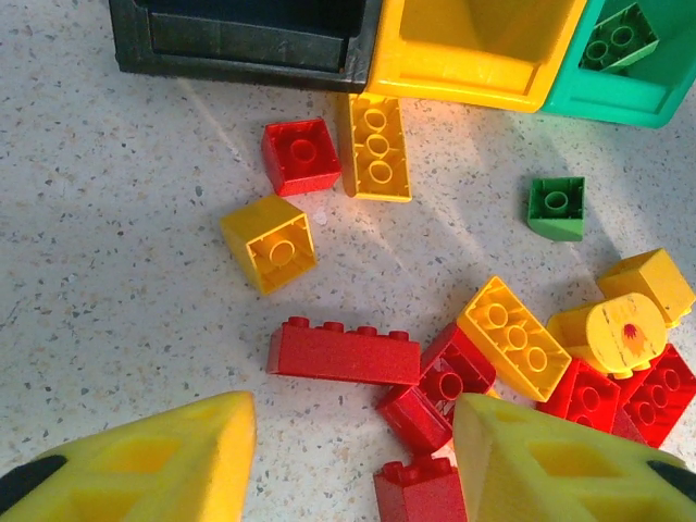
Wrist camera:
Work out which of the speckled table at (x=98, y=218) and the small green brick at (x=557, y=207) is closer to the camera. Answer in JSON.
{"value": "speckled table"}
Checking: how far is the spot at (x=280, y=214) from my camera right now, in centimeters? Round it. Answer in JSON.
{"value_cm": 19}
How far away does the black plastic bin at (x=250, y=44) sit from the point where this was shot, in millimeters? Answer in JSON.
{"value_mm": 201}
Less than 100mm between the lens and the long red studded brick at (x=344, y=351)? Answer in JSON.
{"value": false}
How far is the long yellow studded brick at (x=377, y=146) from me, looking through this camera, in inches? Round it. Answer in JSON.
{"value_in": 9}
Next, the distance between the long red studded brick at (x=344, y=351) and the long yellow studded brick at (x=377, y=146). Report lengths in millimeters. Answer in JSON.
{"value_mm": 116}
